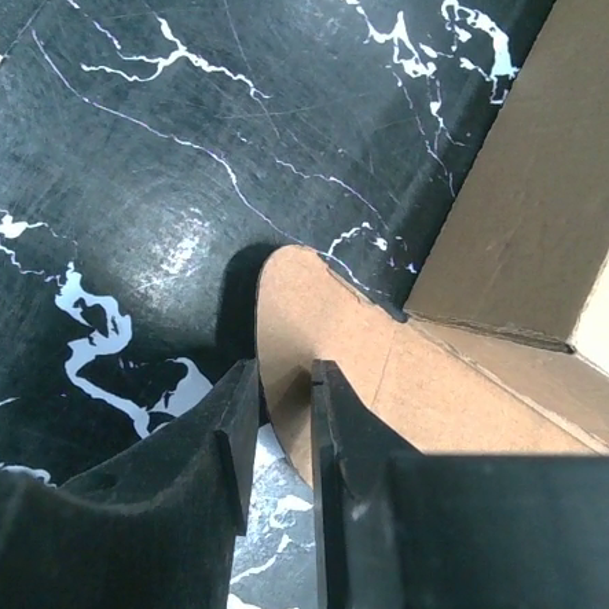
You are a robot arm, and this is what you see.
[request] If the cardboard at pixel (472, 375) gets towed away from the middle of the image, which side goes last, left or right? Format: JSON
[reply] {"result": "left"}
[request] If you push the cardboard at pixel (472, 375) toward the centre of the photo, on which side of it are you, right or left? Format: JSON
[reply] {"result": "right"}
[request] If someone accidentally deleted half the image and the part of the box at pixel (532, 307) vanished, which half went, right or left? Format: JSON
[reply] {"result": "right"}
